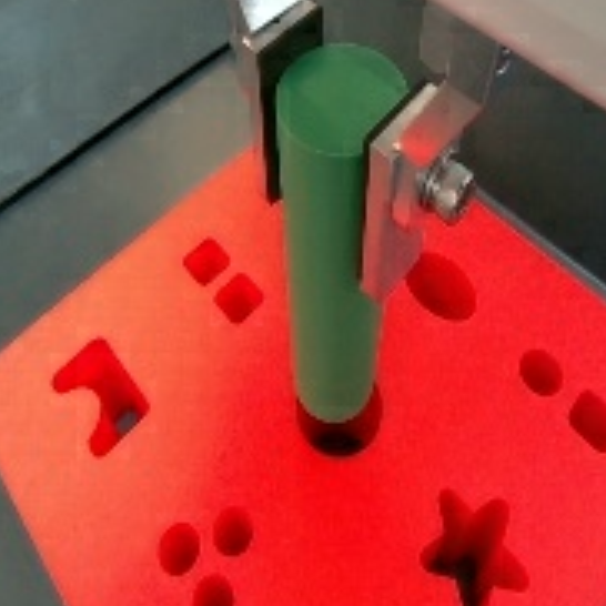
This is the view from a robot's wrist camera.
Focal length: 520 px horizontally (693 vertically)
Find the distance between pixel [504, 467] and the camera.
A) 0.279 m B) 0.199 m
B

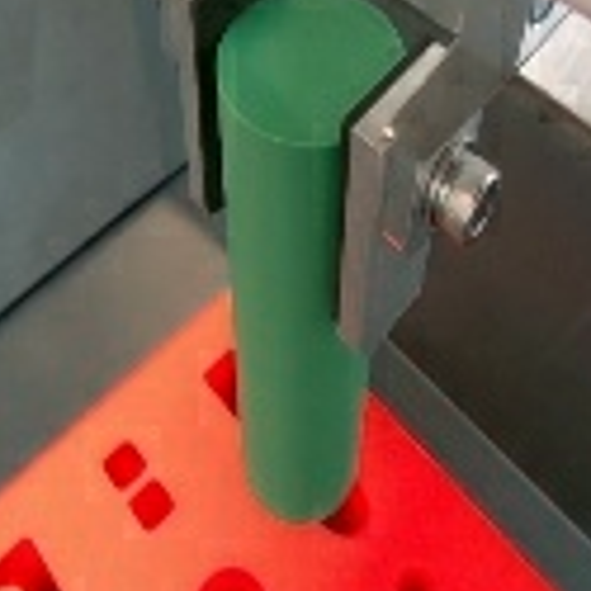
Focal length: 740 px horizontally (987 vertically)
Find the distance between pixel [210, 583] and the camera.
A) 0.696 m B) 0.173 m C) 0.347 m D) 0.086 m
C

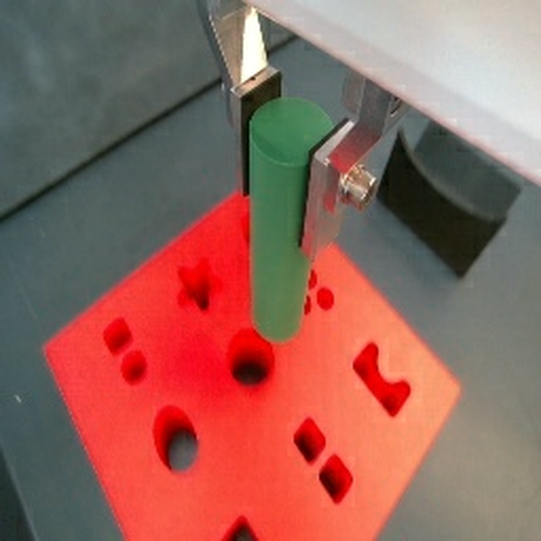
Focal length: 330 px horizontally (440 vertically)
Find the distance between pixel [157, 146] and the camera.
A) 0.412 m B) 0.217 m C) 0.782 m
A

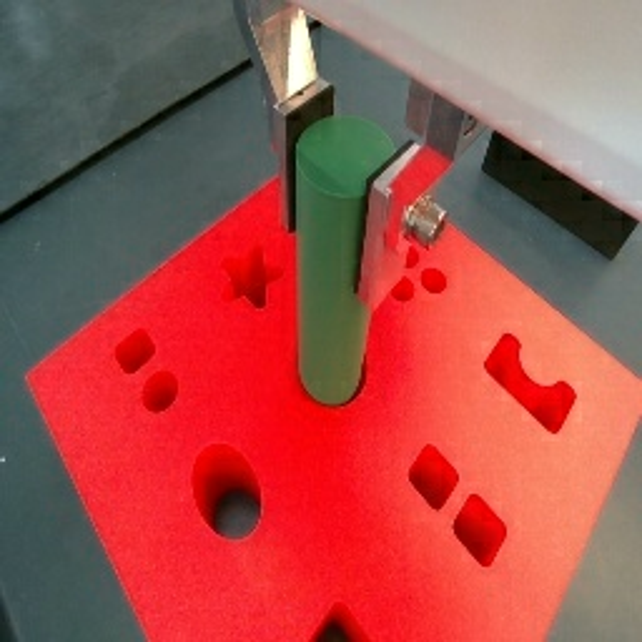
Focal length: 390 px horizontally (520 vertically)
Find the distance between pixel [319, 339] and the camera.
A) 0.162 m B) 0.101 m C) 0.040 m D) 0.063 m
A

